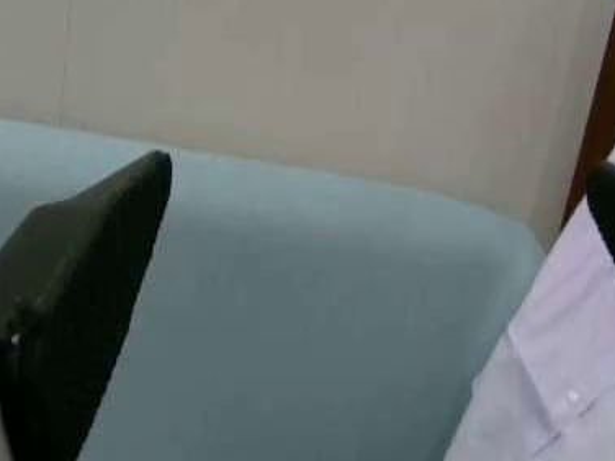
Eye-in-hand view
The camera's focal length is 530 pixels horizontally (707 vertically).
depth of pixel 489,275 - 72.6 cm
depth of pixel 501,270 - 72.7 cm
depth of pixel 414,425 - 77.5 cm
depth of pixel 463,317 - 73.7 cm
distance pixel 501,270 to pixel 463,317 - 7.2 cm
